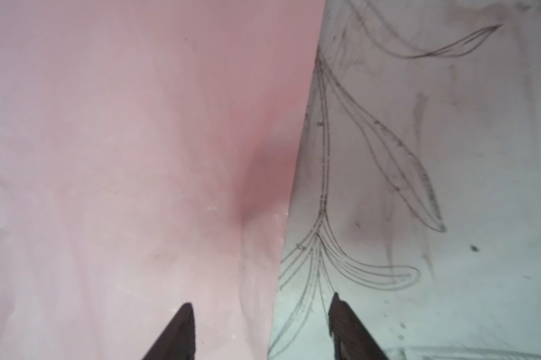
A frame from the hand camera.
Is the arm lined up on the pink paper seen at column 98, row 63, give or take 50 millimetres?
No

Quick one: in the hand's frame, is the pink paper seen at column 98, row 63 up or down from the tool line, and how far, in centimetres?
6.9 up

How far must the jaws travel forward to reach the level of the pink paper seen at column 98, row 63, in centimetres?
7.8

